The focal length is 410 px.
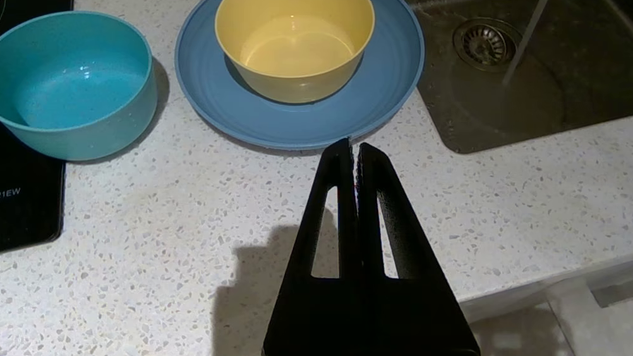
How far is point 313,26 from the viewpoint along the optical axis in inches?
14.82

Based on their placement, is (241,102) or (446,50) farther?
(446,50)

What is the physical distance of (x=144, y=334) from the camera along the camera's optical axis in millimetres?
262

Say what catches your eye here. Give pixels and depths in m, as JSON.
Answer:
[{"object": "yellow bowl", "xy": [294, 28], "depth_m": 0.379}, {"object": "plate", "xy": [391, 78], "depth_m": 0.344}, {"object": "teal bowl", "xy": [63, 78], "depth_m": 0.345}]

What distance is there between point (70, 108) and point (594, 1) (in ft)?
2.578

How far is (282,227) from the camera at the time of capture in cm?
30.0

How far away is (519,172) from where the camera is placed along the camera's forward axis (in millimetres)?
321

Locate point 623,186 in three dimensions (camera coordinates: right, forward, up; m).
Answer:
(0.233, 0.313, -0.007)

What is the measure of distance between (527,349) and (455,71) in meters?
0.687

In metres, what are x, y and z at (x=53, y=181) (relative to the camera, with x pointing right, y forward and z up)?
(-0.198, 0.310, -0.003)

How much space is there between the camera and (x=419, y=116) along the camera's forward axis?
348mm

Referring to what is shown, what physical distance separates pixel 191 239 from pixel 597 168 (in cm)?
31.3

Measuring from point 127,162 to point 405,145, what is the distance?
8.81 inches

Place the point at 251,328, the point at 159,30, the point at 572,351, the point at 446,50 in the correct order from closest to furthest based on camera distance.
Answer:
the point at 251,328, the point at 159,30, the point at 446,50, the point at 572,351

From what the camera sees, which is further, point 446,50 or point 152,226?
point 446,50

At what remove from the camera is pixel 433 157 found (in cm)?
32.9

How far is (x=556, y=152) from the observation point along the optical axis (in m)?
0.329

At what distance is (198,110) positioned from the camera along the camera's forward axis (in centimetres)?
31.6
